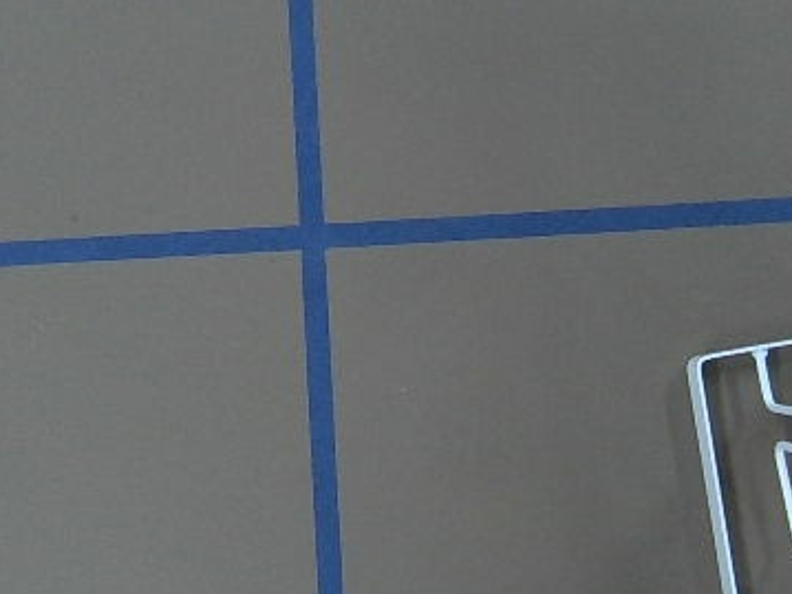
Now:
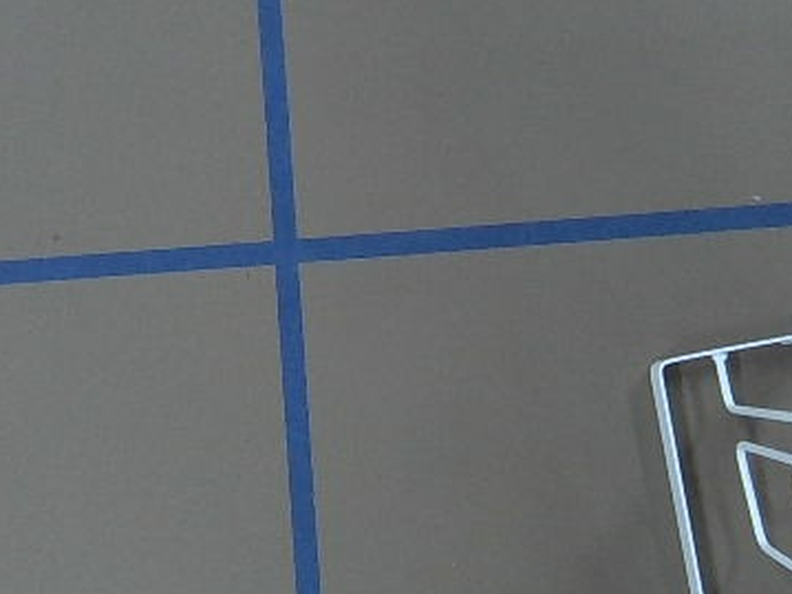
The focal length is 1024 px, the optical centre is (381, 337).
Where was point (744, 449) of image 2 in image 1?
[783, 449]
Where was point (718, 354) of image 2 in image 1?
[757, 351]
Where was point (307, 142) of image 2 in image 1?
[336, 123]
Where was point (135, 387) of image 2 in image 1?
[154, 374]
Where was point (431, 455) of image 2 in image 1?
[459, 450]
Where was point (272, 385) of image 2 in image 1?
[296, 374]
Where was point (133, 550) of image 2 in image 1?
[150, 542]
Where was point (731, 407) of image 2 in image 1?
[770, 405]
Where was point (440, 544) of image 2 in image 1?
[466, 541]
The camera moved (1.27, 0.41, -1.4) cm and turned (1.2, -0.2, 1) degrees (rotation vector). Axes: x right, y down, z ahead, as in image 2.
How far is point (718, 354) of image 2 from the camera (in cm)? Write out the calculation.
In image 1: (757, 351)
Lens distortion: small
Corrected for the turn = (757, 351) rotated by (-1.2, 0.2, -1) degrees = (762, 366)
Shift in x = 762 - 718 = 44 px
Pixels from centre = 762 - 381 = 381 px
Depth = (focal length * move right - pixels from centre * move ahead) / shift = (1024 * 1.27 - 381 * (-1.4)) / 44 = (1300.48 - (-533.4)) / 44 = 1833.88 / 44 = 41.7 cm
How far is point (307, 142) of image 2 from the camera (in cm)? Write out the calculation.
In image 1: (336, 123)
Lens distortion: small
Corrected for the turn = (336, 123) rotated by (-1.2, 0.2, -1) degrees = (336, 146)
Shift in x = 336 - 307 = 29 px
Pixels from centre = 336 - 381 = -45 px
Depth = (focal length * move right - pixels from centre * move ahead) / shift = (1024 * 1.27 - (-45) * (-1.4)) / 29 = (1300.48 - 63) / 29 = 1237.48 / 29 = 42.7 cm
